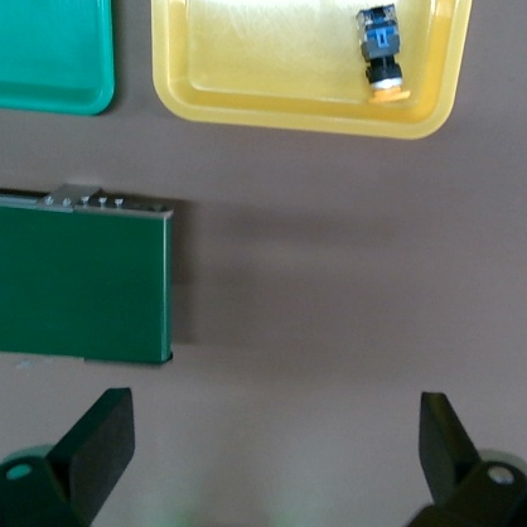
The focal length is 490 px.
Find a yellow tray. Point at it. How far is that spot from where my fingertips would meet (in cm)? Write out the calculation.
Where the fingertips would meet: pixel (281, 404), depth ≈ 16.4 cm
Yellow tray: pixel (257, 0), depth ≈ 42.4 cm
Forward = object depth − fingertip depth = 42.4 − 16.4 = 26.0 cm
Right of the fingertips ≈ -3.8 cm
Down from the fingertips ≈ -25.7 cm
Total distance = √(forward² + right² + down²) = √(26.0² + (-3.8)² + (-25.7)²) = 36.8 cm
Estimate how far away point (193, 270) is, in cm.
51.3
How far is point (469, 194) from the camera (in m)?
0.492
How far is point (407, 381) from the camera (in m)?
0.569
